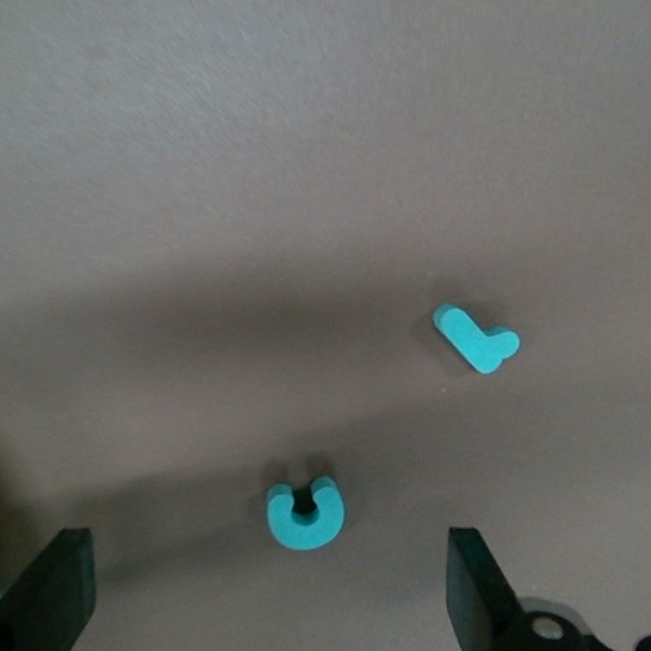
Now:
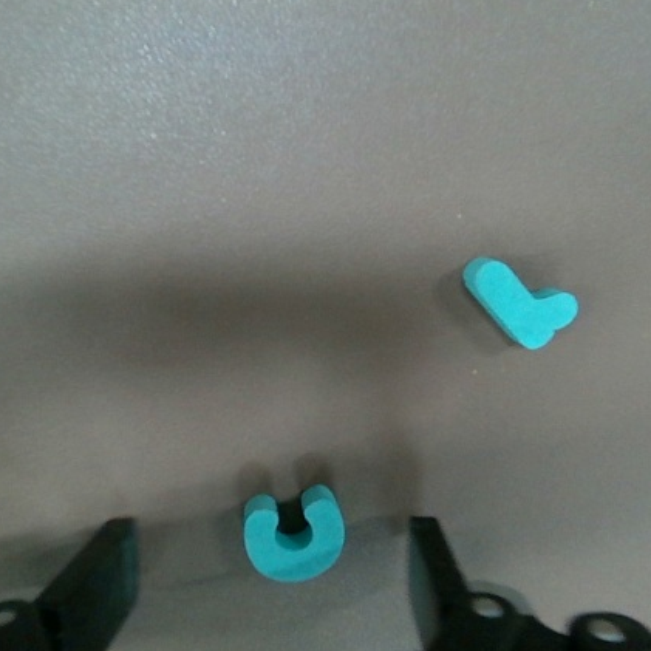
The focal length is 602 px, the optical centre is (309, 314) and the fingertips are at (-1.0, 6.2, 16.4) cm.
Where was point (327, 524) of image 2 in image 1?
[330, 506]
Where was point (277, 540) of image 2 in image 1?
[293, 517]
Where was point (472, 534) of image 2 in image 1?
[445, 514]
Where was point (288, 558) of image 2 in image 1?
[300, 532]
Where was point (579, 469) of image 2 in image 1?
[527, 463]
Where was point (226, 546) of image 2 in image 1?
[252, 521]
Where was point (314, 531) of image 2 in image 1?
[320, 511]
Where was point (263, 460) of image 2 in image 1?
[283, 455]
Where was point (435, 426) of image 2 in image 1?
[414, 432]
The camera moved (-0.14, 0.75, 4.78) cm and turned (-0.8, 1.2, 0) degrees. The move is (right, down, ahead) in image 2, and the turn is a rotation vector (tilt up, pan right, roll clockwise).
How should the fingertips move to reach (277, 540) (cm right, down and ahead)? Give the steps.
In image 1: (293, 517)
Lens distortion: small
Corrected for the turn = (293, 517) rotated by (0.8, -1.2, 0) degrees = (280, 508)
Disparity in y = 508 − 540 = -32 px
Pixels from centre = 508 − 314 = 194 px
Depth = (focal length × move down − pixels from centre × move ahead) / disparity = (602 × 0.75 − 194 × 4.78) / (-32) = (451.5 − 927.32) / (-32) = -475.82 / (-32) = 14.9 cm
Right of the camera = (x − centre x) × depth / focal length = (277 − 309) × 14.9 / 602 = -0.8 cm
Down from the camera = (y − centre y) × depth / focal length = (540 − 314) × 14.9 / 602 = 5.6 cm
Offset = (right, down, depth) − fingertips = (-0.8, 5.6, 14.9) − (-1.0, 6.2, 16.4) = (0.2, -0.6, -1.5) cm
Between the fingers? yes
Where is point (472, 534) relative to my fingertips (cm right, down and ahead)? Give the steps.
In image 1: (445, 514)
Lens distortion: small
Corrected for the turn = (445, 514) rotated by (0.8, -1.2, 0) degrees = (431, 504)
Disparity in x = 431 − 472 = -41 px
Pixels from centre = 431 − 309 = 122 px
Depth = (focal length × move right − pixels from centre × move ahead) / disparity = (602 × (-0.14) − 122 × 4.78) / (-41) = (-84.28 − 583.16) / (-41) = -667.44 / (-41) = 16.3 cm
Right of the camera = (x − centre x) × depth / focal length = (472 − 309) × 16.3 / 602 = 4.4 cm
Down from the camera = (y − centre y) × depth / focal length = (534 − 314) × 16.3 / 602 = 6.0 cm
Offset = (right, down, depth) − fingertips = (4.4, 6.0, 16.3) − (-1.0, 6.2, 16.4) = (5.4, -0.2, -0.1) cm
Between the fingers? no
